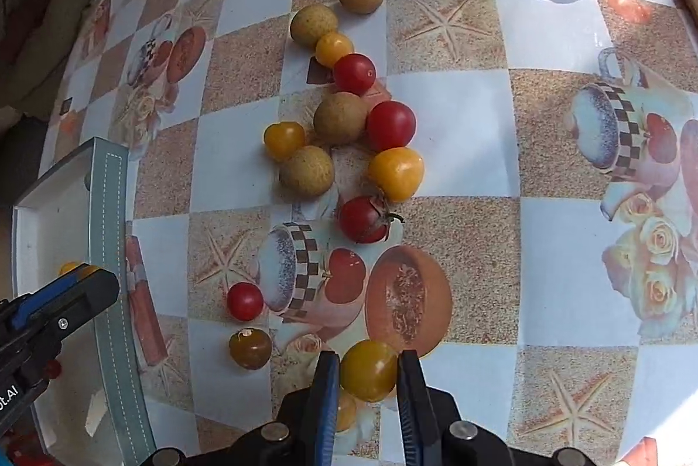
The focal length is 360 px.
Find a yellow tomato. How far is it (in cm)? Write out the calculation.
Location: (368, 371)
Opposite edges: (367, 402), (371, 340)
Size in pixels = √((371 − 367)² + (402 − 340)²) = 62 px
Real size ≈ 2.1 cm
Depth = focal length × real size / size in pixels = 360 × 2.1 / 62 = 12.2 cm
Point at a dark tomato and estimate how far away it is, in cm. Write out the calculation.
Location: (250, 349)
Opposite edges: (249, 327), (249, 370)
Size in pixels = 370 − 327 = 43 px
Real size ≈ 2.1 cm
Depth = focal length × real size / size in pixels = 360 × 2.1 / 43 = 17.6 cm
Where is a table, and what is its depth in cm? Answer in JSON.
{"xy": [462, 131], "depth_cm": 15.3}
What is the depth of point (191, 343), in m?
0.20
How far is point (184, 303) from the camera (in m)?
0.20
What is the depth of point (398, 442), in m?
0.16
